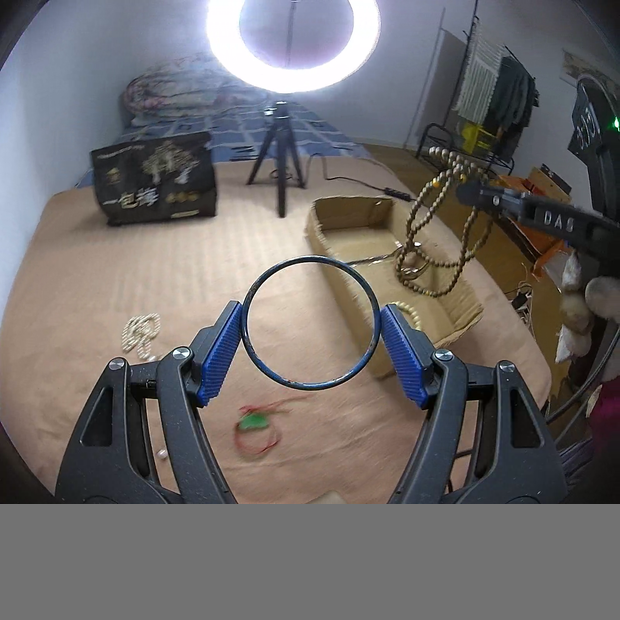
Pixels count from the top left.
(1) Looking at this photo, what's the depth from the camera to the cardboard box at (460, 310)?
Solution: Approx. 28.4 cm.
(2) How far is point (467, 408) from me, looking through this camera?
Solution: Approx. 20.4 cm.
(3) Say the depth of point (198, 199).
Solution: Approx. 36.2 cm.
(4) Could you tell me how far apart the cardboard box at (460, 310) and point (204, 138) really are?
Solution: Approx. 46.0 cm.
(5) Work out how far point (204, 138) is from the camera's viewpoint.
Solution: Approx. 31.6 cm.
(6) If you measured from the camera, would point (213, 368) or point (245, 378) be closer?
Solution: Point (213, 368).
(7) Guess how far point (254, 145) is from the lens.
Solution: Approx. 68.1 cm.
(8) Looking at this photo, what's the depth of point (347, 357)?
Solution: Approx. 25.1 cm.
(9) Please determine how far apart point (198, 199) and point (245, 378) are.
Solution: Approx. 28.8 cm.
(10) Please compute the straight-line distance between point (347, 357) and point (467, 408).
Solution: Approx. 18.6 cm.
